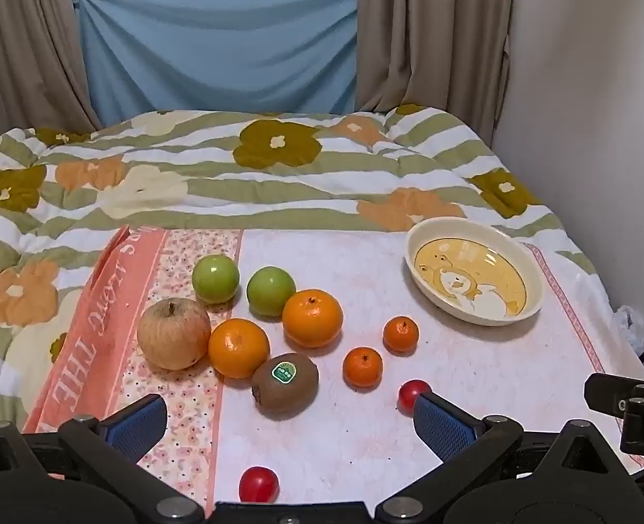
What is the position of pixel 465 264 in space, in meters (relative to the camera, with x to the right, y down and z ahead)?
(0.199, 0.000, 0.504)

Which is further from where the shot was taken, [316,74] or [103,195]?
[316,74]

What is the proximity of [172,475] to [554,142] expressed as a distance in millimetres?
1453

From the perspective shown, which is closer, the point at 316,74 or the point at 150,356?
the point at 150,356

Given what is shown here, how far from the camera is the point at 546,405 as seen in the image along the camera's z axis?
34.6cm

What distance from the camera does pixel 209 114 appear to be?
3.963ft

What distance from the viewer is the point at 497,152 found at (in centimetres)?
153.2

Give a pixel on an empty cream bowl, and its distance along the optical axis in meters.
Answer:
[533,272], 0.473 meters

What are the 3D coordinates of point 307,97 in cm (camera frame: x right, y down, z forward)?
(-5.1, -72.3, 157.5)

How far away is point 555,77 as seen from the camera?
1.067 m

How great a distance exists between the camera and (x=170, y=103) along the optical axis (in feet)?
4.855

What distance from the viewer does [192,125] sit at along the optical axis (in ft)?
3.913

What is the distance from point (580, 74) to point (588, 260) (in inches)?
25.92

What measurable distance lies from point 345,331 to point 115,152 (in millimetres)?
1099

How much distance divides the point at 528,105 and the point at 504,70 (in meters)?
0.195

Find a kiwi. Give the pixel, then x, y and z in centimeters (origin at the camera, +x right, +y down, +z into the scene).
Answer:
(285, 382), at (-3.1, 10.2, 31.4)

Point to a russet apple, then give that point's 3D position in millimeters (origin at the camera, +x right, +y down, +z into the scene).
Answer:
[173,333], at (-131, 62, 319)

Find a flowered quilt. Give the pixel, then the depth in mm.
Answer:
(245, 179), 985 mm

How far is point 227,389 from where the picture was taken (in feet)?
1.125

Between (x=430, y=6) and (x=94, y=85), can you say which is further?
(x=94, y=85)

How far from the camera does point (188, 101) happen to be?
1490 millimetres
